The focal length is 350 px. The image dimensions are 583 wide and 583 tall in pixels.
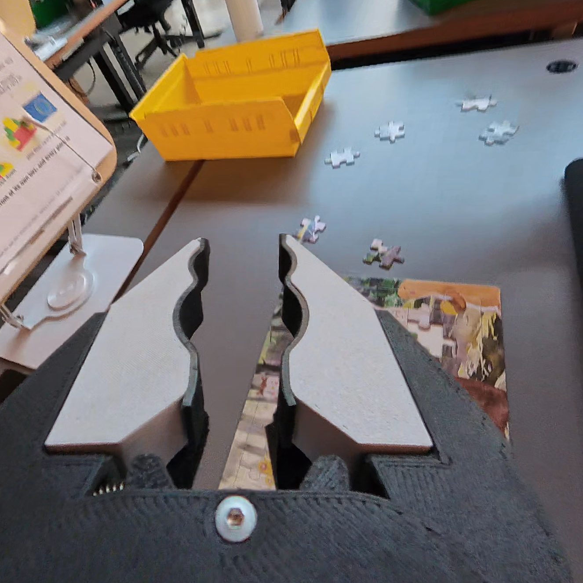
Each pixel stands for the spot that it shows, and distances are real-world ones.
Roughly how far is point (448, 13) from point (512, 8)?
10.0cm

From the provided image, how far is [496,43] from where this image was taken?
0.68 metres

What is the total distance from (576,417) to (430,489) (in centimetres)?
31.4

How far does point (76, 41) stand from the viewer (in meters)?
1.52

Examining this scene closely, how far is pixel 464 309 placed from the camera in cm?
36.8

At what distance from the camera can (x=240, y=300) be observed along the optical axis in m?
0.42

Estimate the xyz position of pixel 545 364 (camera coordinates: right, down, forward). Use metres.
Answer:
(0.206, 0.059, 0.330)

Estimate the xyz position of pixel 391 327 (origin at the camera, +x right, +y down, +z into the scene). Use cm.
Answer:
(2.4, 0.9, 9.4)

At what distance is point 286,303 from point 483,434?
5.7cm

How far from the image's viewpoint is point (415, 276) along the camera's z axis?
39.9 cm

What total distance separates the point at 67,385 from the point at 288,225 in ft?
1.40

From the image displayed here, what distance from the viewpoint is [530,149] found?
0.47 m

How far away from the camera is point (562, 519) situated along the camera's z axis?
273mm

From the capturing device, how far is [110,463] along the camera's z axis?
0.06m

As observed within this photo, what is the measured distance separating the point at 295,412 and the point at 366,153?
523mm

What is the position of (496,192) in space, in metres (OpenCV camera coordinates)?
(0.232, -0.117, 0.443)

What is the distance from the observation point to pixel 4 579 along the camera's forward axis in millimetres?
42

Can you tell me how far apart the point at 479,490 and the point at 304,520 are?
0.03m
